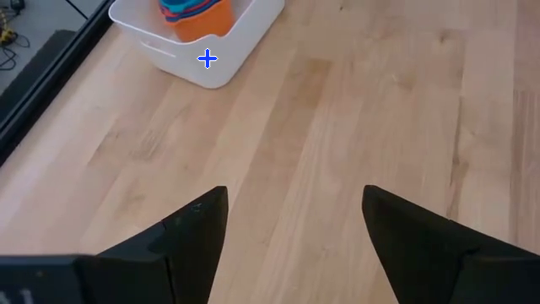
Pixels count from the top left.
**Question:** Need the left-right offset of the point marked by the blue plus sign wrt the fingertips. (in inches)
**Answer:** 3.2 inches to the left.

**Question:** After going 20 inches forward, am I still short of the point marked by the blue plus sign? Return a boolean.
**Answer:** False

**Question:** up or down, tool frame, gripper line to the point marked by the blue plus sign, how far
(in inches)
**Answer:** 2.1 inches up.

